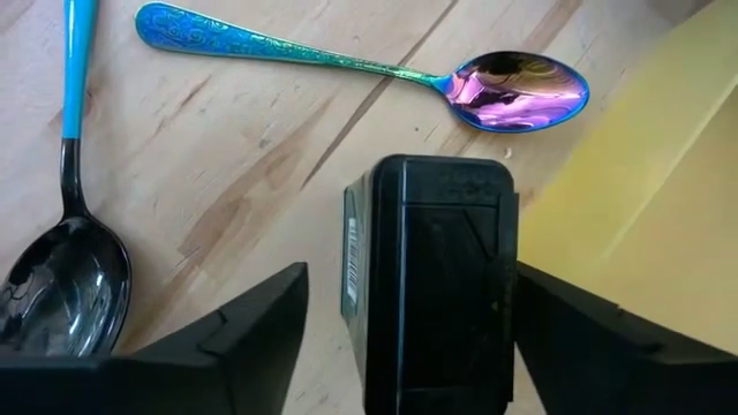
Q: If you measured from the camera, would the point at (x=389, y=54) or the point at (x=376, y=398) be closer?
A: The point at (x=376, y=398) is closest.
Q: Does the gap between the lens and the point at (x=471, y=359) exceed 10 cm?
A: nope
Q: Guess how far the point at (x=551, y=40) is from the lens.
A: 16.9 cm.
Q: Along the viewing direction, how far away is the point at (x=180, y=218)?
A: The camera is 14.5 cm from the point at (x=180, y=218).
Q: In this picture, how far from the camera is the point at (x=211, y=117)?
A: 14.6 cm from the camera.
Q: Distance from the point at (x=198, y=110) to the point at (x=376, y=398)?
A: About 12.5 cm, straight-line.
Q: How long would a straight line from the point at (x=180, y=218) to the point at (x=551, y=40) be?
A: About 17.8 cm, straight-line.
